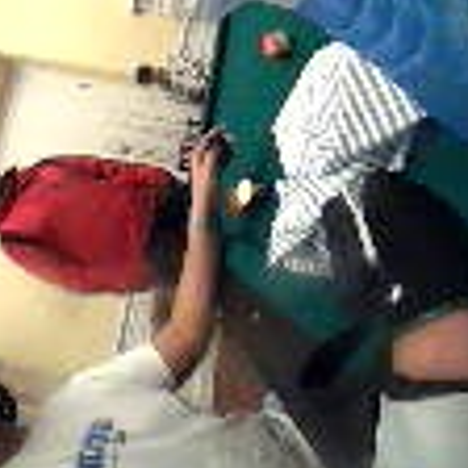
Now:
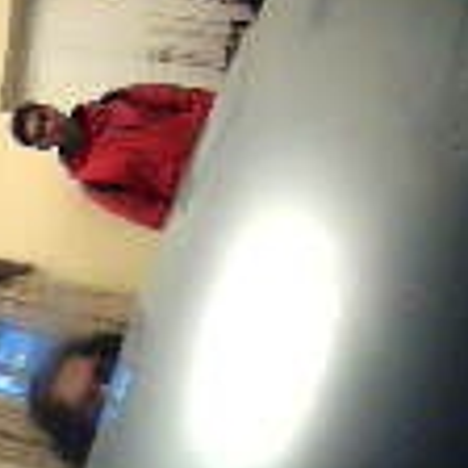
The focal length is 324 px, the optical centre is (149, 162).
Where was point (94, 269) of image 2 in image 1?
[30, 349]
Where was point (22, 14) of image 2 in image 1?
[0, 100]
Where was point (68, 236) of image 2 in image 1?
[9, 312]
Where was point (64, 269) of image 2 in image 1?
[1, 345]
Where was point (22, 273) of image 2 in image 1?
out of view
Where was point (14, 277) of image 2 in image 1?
out of view
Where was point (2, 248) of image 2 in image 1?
out of view
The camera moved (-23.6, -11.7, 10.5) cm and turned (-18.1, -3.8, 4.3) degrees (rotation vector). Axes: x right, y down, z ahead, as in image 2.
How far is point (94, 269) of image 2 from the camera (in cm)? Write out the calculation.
Match in image 1: (30, 349)
Lens distortion: too large to triangulate
Estimated depth ≈ 254.3 cm
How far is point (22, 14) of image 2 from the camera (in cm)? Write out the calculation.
Match in image 1: (0, 100)
Lens distortion: too large to triangulate
Estimated depth ≈ 276.3 cm
